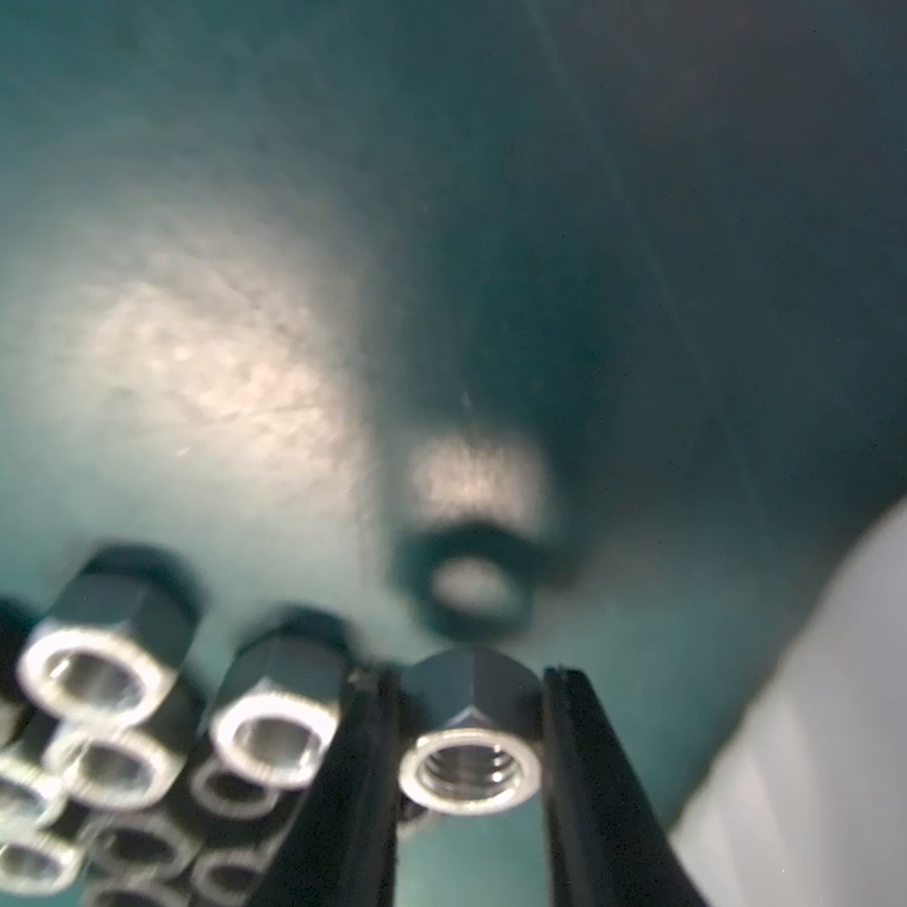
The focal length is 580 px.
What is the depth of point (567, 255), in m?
0.08
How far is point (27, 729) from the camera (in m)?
0.11
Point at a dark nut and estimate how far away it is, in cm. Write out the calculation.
Location: (468, 770)
Endpoints: (470, 648), (470, 814)
Size in pixels = 814 - 648 = 166 px
Real size ~ 2.4 cm
Depth = focal length * real size / size in pixels = 580 * 2.4 / 166 = 8.4 cm
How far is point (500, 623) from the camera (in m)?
0.11
